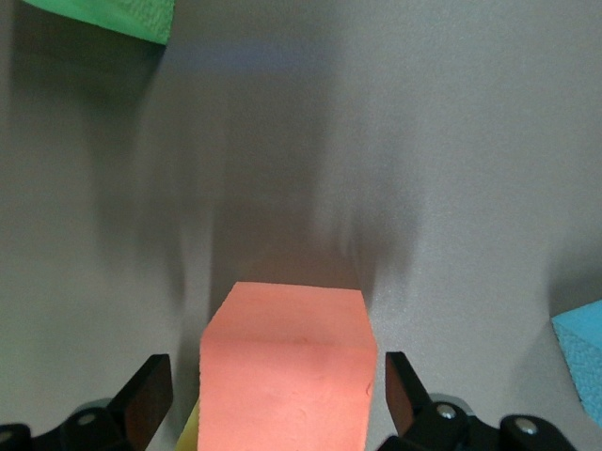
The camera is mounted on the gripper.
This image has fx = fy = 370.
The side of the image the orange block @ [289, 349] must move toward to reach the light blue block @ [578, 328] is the right.
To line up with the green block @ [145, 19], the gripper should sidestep left.
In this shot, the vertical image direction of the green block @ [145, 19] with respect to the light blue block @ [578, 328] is up.
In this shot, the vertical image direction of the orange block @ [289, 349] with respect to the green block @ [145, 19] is down.
